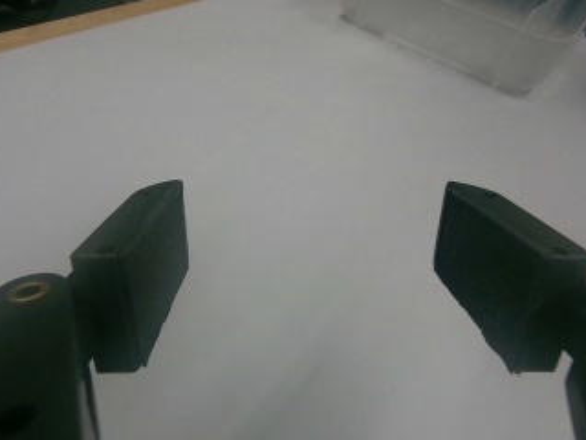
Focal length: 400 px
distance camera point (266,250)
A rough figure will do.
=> around 0.20 m
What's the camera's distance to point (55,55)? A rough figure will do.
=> around 0.30 m
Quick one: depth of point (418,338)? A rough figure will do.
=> around 0.18 m
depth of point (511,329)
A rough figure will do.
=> around 0.08 m
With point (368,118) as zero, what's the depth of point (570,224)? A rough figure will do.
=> around -0.05 m
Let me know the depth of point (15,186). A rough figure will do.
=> around 0.21 m
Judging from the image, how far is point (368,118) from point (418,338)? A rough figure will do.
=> around 0.18 m
